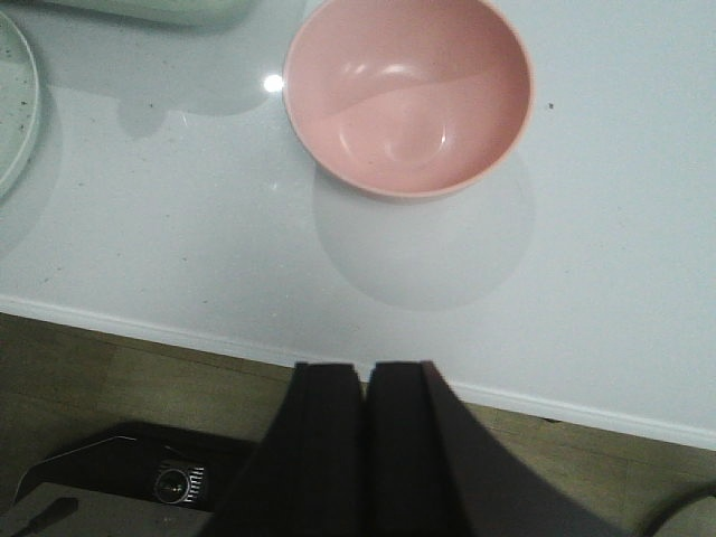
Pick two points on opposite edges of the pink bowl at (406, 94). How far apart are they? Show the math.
Actual size ≈ 12.9 cm
Edge pixels: (284, 98), (529, 98)
Size in pixels = 529 − 284 = 245 px
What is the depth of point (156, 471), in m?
0.913
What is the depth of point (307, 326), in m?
0.311
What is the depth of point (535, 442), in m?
1.005
